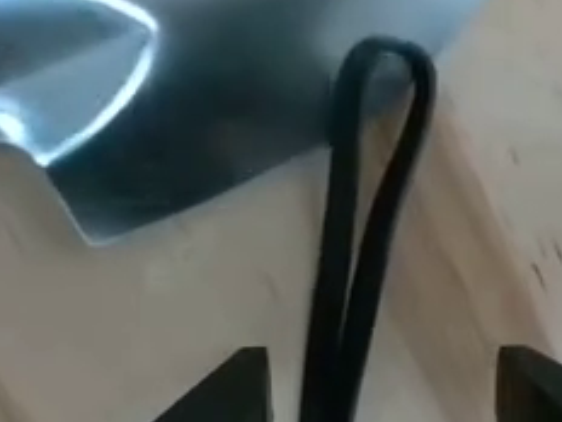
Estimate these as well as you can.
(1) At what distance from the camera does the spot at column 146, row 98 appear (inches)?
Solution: 4.1in.
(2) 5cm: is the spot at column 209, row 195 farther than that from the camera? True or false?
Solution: True.
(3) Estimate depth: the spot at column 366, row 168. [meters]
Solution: 0.106m.
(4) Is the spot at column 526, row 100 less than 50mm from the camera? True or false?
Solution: False.
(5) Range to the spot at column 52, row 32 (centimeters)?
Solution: 10.4cm.
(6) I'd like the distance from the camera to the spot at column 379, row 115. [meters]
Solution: 0.105m.
